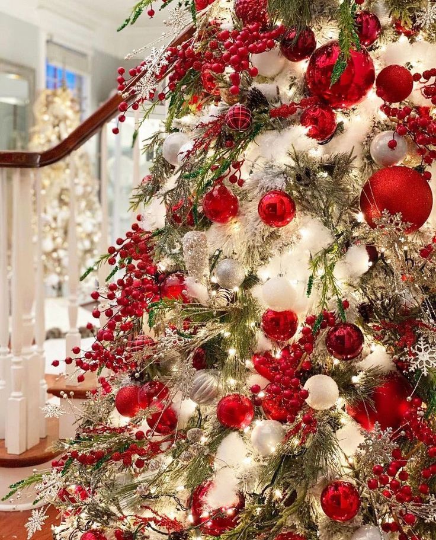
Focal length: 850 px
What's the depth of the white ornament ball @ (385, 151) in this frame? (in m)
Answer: 1.79
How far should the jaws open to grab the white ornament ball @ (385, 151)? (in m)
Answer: 0.08
